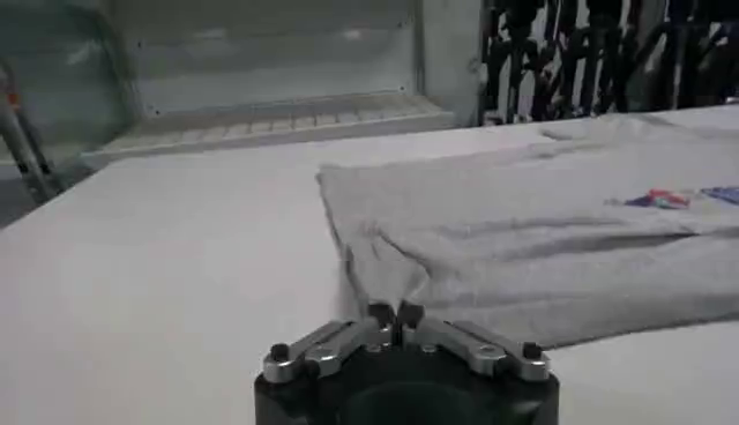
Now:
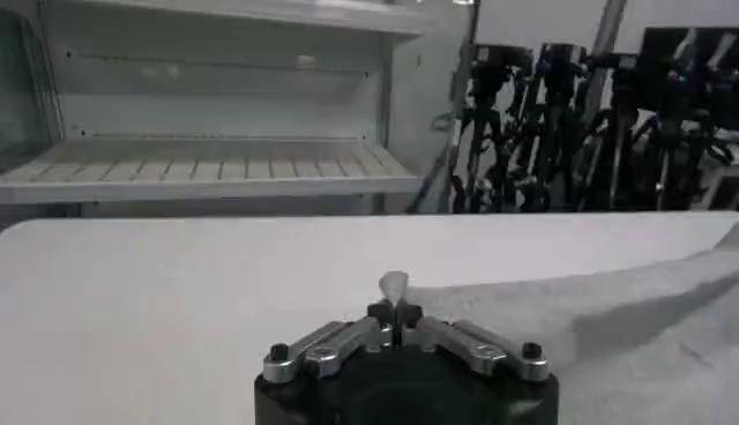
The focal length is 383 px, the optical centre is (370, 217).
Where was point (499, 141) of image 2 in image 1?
[537, 68]
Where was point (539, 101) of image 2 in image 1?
[581, 23]
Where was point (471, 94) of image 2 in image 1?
[504, 28]
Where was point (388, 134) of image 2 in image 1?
[425, 82]
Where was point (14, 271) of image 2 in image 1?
[119, 184]
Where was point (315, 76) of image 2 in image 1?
[351, 34]
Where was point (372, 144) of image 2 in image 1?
[410, 93]
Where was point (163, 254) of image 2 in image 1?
[223, 168]
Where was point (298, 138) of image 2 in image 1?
[340, 96]
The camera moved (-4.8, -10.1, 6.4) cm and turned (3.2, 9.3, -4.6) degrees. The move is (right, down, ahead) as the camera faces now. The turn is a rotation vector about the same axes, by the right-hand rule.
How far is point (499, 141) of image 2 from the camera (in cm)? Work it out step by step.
Match in image 1: (537, 68)
Lens distortion: small
With the camera's turn undone = (537, 68) rotated by (-3.2, -9.3, 4.6) degrees = (475, 110)
Shift in y = 110 − 141 = -31 px
Pixels from centre = 110 − 217 = -107 px
Depth = (focal length × move down − pixels from centre × move ahead) / shift = (383 × (-10.1) − (-107) × 6.4) / (-31) = (-3868.3 − (-684.8)) / (-31) = -3183.5 / (-31) = 102.7 cm
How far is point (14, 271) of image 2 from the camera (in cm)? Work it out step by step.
Match in image 1: (119, 184)
Lens distortion: small
With the camera's turn undone = (119, 184) rotated by (-3.2, -9.3, 4.6) degrees = (24, 177)
Shift in y = 177 − 271 = -94 px
Pixels from centre = 177 − 217 = -40 px
Depth = (focal length × move down − pixels from centre × move ahead) / shift = (383 × (-10.1) − (-40) × 6.4) / (-94) = (-3868.3 − (-256)) / (-94) = -3612.3 / (-94) = 38.4 cm
